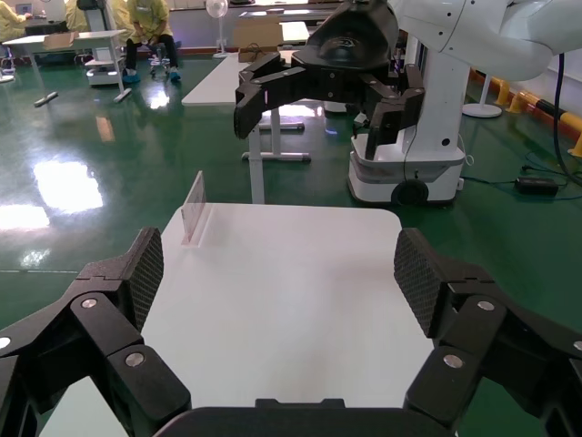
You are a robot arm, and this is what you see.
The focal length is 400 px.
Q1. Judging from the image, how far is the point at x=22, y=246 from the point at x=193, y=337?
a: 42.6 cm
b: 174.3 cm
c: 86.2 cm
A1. b: 174.3 cm

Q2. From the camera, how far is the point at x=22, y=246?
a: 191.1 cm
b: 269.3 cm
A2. a: 191.1 cm

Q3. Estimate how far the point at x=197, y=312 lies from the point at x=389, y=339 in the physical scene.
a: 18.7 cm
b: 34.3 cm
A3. b: 34.3 cm

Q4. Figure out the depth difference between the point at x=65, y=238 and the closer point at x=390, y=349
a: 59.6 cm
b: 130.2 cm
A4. b: 130.2 cm

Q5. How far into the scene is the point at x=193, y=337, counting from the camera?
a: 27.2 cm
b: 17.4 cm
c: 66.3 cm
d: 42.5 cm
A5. c: 66.3 cm

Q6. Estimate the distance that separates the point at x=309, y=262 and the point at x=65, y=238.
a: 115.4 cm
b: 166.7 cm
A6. b: 166.7 cm

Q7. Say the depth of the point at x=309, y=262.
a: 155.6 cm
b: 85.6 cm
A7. b: 85.6 cm

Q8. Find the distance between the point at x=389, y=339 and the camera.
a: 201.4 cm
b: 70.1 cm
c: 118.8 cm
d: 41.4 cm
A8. b: 70.1 cm

